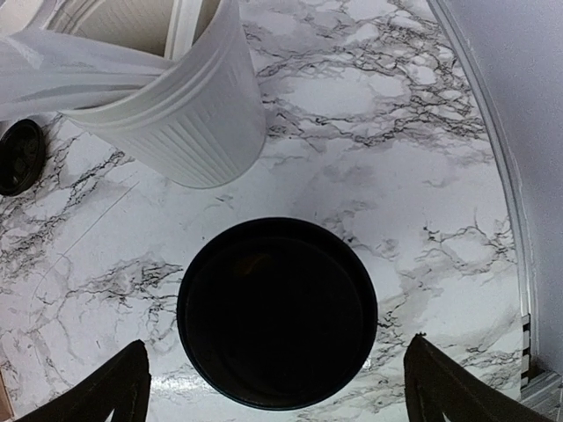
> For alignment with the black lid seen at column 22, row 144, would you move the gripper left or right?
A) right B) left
B
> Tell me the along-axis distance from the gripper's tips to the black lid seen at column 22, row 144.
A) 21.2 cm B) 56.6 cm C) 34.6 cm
A
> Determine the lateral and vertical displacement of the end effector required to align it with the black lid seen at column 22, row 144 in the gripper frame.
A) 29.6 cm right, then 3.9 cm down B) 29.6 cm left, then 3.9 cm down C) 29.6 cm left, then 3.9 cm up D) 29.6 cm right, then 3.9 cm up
C
